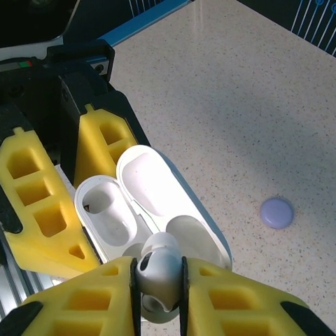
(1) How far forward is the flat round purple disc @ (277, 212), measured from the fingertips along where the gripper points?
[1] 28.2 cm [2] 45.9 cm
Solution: 1
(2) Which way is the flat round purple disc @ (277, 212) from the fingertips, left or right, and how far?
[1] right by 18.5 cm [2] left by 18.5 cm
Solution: 1
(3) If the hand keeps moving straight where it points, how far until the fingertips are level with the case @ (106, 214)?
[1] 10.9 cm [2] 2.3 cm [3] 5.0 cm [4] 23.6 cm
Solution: 2
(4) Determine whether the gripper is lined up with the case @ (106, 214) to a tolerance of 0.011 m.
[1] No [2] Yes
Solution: 1
